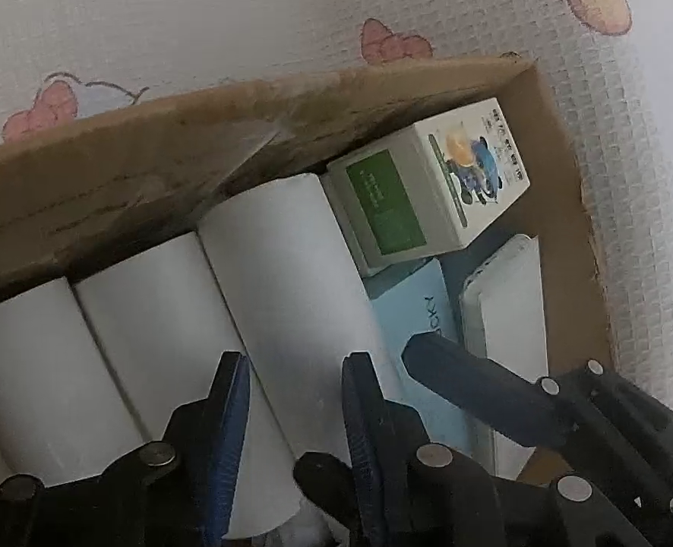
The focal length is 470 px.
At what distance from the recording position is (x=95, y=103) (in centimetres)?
24.1

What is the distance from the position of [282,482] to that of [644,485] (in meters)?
0.110

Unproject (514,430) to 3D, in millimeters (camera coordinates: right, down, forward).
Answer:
(55, 48, 130)

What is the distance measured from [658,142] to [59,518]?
0.298 meters

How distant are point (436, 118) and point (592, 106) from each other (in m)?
0.118

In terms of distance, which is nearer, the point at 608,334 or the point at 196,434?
the point at 196,434

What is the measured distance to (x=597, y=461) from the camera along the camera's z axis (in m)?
0.108

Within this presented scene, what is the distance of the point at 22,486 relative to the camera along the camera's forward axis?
0.067m

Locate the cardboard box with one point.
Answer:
(23, 213)

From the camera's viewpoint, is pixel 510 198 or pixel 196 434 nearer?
pixel 196 434

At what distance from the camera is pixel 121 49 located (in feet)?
0.813

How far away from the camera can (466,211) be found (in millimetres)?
159

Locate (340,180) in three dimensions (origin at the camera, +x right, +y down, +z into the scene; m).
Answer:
(0.002, -0.035, 0.175)

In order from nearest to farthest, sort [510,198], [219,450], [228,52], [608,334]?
1. [219,450]
2. [510,198]
3. [608,334]
4. [228,52]

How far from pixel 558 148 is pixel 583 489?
18.8 cm

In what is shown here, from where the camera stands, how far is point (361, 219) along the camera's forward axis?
0.176 metres

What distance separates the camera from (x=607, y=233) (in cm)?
22.6

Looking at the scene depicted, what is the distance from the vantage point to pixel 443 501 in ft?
0.232

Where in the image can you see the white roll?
(282,320)
